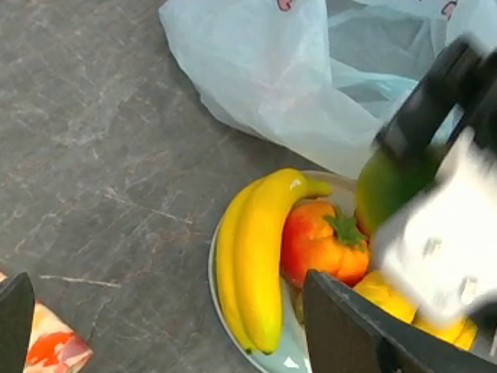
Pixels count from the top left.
From the camera's view, the light-blue plate at (288, 366) is located, with respect to the hand, on the right.
camera-frame move from the light-blue plate at (288, 366) to the bag at (301, 46): 0.6 cm to the right, 25.9 cm up and 2.1 cm back
